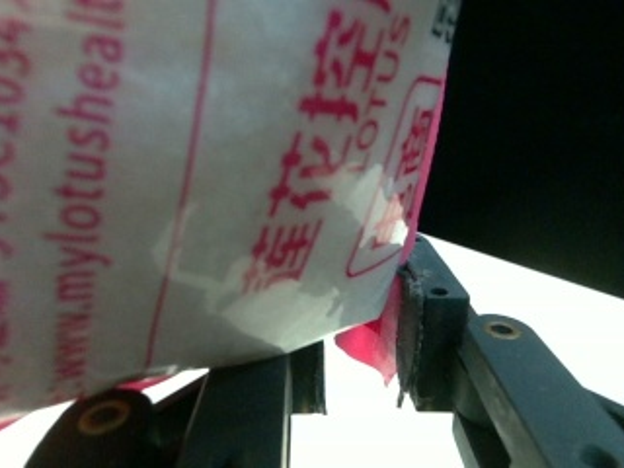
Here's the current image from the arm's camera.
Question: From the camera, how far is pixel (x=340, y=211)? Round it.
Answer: 6 cm

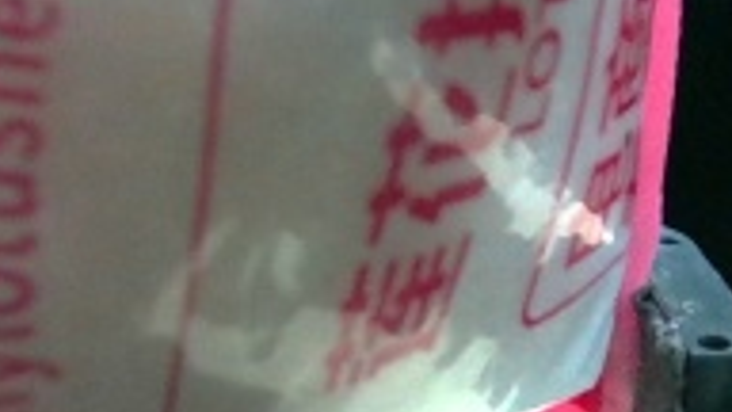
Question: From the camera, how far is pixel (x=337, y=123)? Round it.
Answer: 5 cm

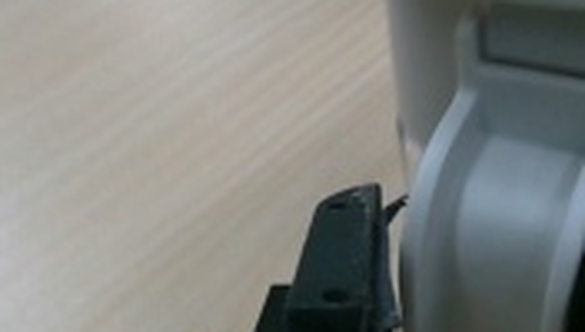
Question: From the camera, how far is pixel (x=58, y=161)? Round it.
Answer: 26 cm

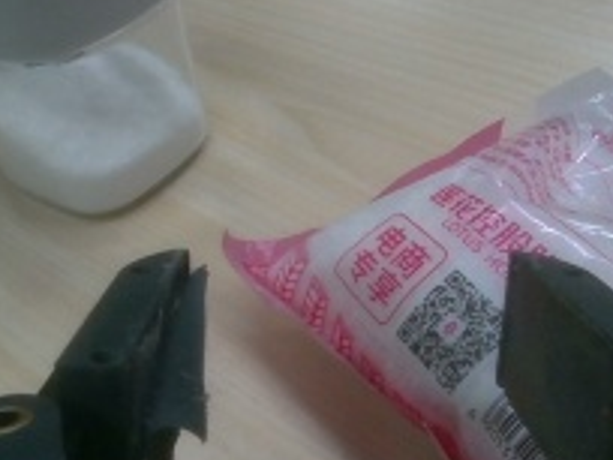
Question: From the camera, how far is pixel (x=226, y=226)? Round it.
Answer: 24 cm

